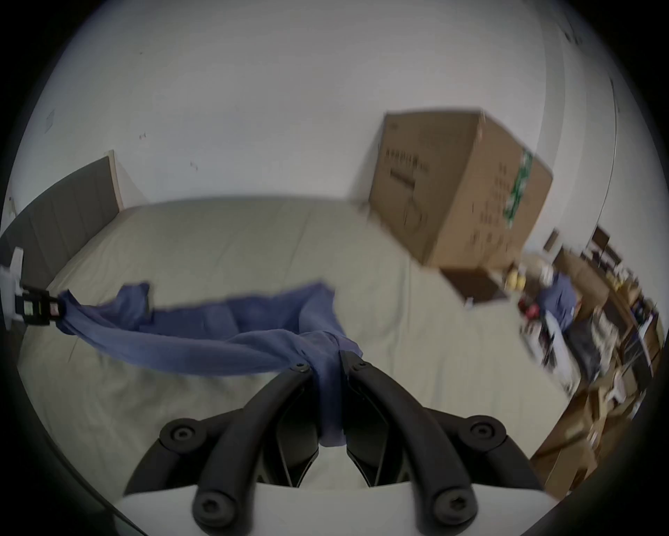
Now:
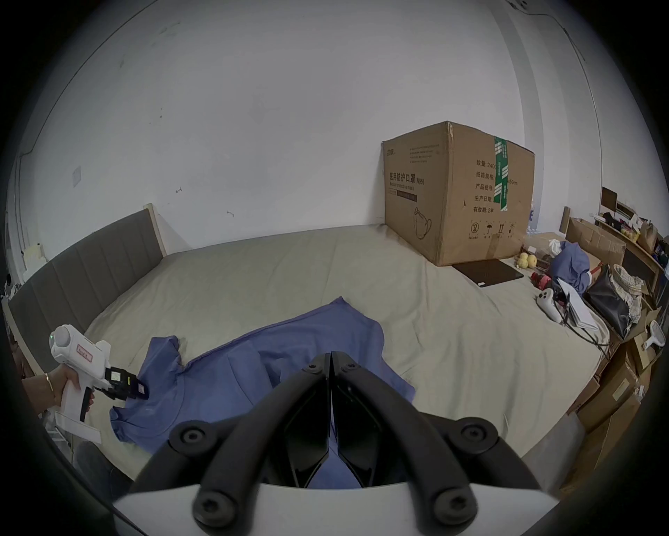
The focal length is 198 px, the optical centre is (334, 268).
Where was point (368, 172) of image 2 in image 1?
[362, 142]
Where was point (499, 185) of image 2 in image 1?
[512, 198]
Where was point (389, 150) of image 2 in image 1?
[392, 124]
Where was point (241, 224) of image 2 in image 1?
[206, 179]
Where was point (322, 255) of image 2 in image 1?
[291, 231]
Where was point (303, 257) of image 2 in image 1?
[268, 230]
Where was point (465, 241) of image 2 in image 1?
[460, 248]
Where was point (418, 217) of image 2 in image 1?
[411, 207]
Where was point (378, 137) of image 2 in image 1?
[383, 107]
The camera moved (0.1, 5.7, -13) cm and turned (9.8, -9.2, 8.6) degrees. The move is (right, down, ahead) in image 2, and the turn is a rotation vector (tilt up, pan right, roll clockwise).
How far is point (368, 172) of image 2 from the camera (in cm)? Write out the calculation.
Same point in image 1: (362, 142)
Lens distortion: too large to triangulate
Depth ≈ 105.2 cm
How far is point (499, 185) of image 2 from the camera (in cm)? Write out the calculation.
Same point in image 1: (512, 198)
Lens distortion: too large to triangulate
Depth ≈ 52.6 cm
